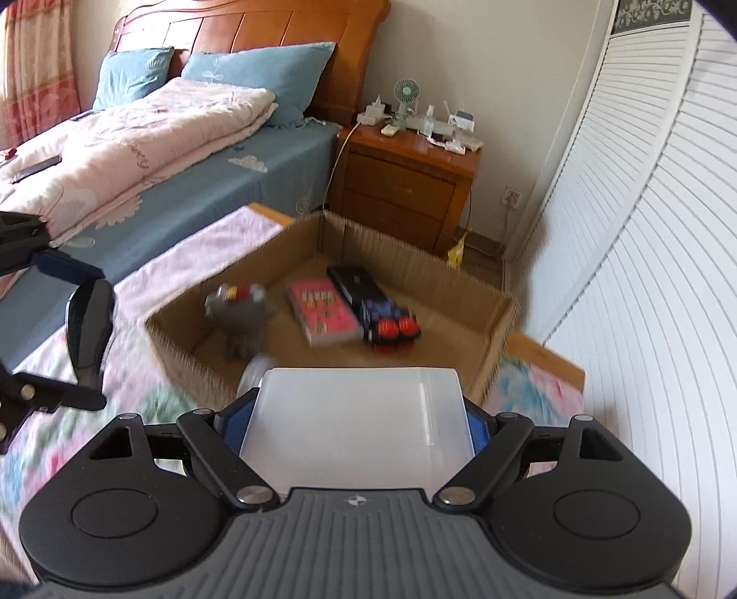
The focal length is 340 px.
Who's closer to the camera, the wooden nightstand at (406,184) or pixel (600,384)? pixel (600,384)
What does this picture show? It shows a bedroom where a gripper holds a white object near a cardboard box of small items.
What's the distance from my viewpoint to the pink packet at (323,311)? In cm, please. approx. 34.7 cm
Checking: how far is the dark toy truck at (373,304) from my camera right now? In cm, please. approx. 34.6 cm
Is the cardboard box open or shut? Open at the top
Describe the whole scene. A gripper is holding a smooth white object in front of an open cardboard box with a few small items in it, on a surface with a floral cover. Behind it are a bed with blue pillows and a wooden nightstand with a small fan and other things on top. White louvred panels stand on the right.
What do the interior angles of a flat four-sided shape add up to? They add up to 360 degrees.
